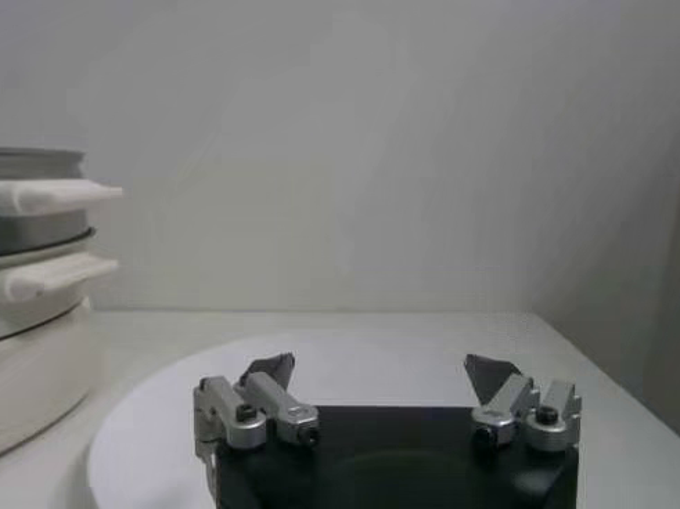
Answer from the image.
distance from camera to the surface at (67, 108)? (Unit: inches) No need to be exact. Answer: Approximately 25 in
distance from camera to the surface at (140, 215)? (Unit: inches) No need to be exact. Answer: Approximately 26 in
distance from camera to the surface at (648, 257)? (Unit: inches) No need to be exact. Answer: Approximately 25 in
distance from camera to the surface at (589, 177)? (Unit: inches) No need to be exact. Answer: Approximately 24 in
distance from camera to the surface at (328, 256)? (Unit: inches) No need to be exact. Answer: Approximately 26 in
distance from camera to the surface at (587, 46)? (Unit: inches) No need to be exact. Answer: Approximately 23 in
